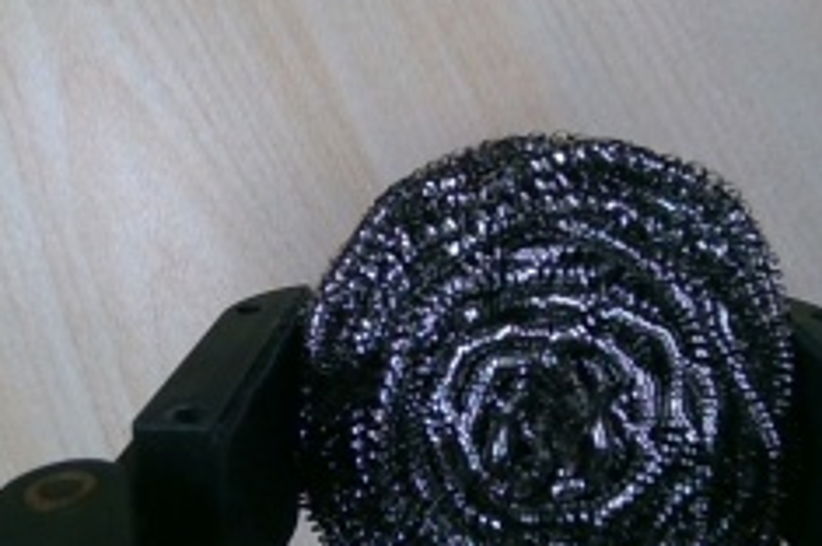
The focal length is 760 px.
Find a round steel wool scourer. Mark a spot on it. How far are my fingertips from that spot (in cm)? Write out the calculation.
Where the fingertips would meet: pixel (510, 327), depth: about 11.2 cm
Round steel wool scourer: pixel (550, 341), depth: about 6.7 cm
Ahead = object depth - fingertip depth = 6.7 - 11.2 = -4.5 cm
Right of the fingertips: about 0.0 cm
Down from the fingertips: about -0.1 cm
Straight-line distance = sqrt(ahead^2 + right^2 + down^2) = sqrt((-4.5)^2 + 0.0^2 + (-0.1)^2) = 4.5 cm
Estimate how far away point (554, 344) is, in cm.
6.7
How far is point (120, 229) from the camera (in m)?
0.124
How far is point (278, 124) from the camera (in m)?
0.124
